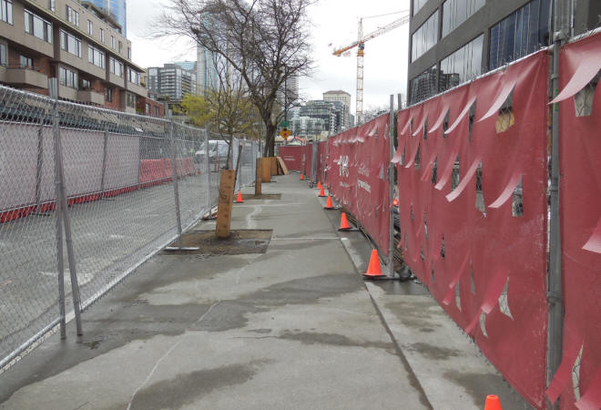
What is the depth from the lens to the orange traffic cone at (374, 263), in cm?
654.7
